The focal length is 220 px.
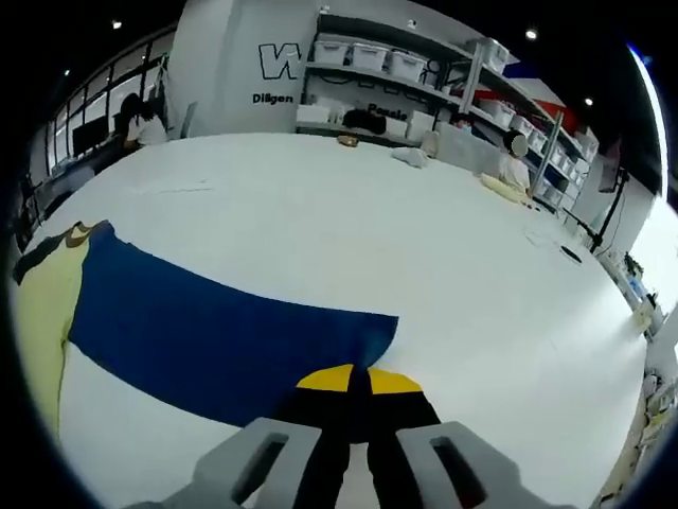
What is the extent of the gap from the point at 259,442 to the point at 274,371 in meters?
0.084

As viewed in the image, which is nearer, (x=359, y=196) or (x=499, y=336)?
(x=499, y=336)

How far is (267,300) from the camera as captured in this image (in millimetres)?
165

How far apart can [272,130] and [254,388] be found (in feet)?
8.576

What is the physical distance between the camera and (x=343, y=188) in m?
0.392

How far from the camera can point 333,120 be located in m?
1.646

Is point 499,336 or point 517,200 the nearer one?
point 499,336

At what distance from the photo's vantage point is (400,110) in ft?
6.791

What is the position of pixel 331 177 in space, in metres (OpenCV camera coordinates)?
(-0.041, -0.176, 0.426)

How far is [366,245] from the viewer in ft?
0.869

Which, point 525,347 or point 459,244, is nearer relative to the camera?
point 525,347

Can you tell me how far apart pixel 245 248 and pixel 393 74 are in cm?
199.8

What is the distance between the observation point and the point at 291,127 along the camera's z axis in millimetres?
2066

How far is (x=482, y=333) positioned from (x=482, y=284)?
0.272ft

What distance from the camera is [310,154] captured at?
546mm

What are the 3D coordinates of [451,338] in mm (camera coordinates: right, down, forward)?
(91, 67, 182)

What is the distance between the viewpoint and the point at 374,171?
0.519m

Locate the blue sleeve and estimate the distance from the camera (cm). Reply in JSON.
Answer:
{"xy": [212, 329], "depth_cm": 13.5}
